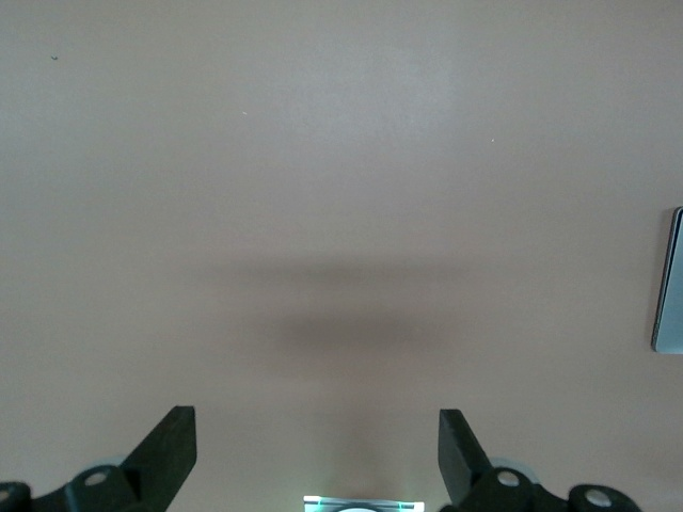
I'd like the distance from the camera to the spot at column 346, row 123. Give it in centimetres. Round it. 55 cm
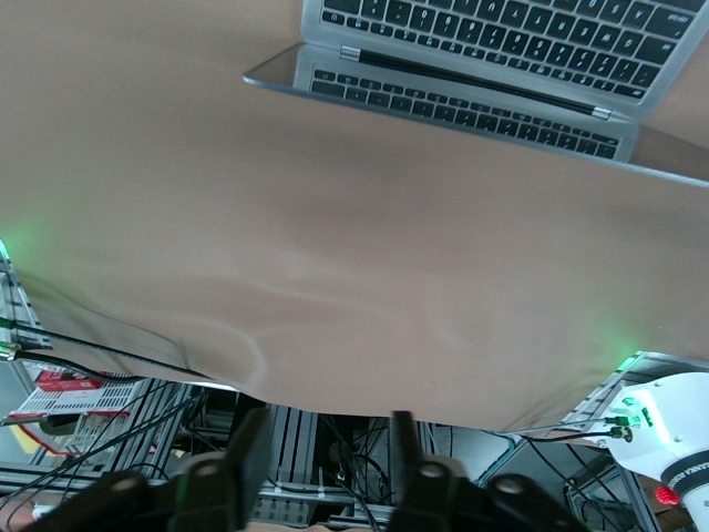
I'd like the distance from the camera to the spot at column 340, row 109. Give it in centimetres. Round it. 38 cm
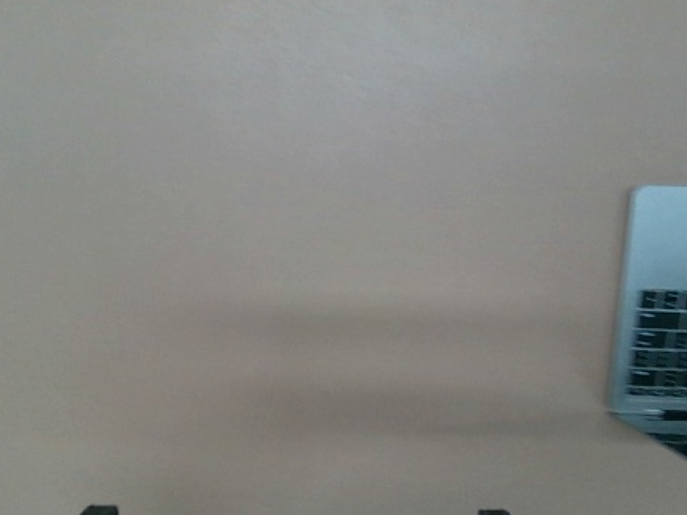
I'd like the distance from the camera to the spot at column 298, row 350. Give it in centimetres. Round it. 57 cm
